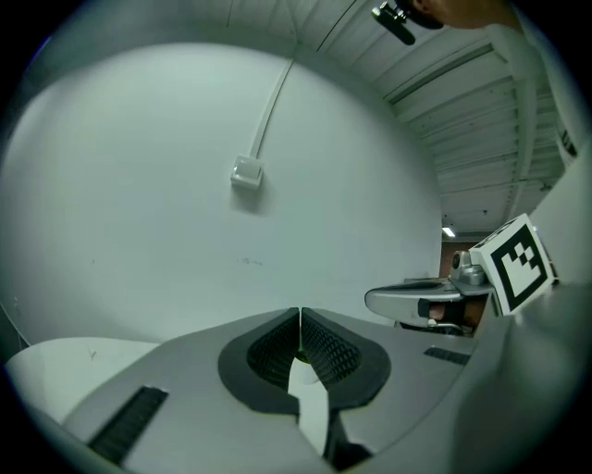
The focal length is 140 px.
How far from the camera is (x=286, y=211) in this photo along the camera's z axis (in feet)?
1.493

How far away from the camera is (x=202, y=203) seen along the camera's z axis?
35.3 cm

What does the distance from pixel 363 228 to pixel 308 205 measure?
29.3 cm

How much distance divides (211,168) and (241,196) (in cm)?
13.1

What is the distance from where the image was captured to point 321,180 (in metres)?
0.507

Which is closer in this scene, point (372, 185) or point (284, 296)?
point (284, 296)

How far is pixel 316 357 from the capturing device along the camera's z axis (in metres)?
0.079

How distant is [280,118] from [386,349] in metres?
0.652

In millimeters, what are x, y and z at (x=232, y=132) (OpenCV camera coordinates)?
(-216, -355, 374)

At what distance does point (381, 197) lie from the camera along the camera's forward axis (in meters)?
0.654

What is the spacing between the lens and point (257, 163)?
375mm

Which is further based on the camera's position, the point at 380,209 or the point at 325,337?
the point at 380,209

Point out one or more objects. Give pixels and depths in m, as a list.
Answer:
- wall junction box [248,172]: 0.366 m

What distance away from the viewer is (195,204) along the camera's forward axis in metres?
0.346

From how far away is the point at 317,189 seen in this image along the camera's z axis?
1.643 feet

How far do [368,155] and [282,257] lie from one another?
0.672 metres

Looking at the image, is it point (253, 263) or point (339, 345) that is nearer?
point (339, 345)

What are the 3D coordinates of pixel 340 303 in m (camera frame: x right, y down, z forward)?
(0.184, 0.272, 0.550)
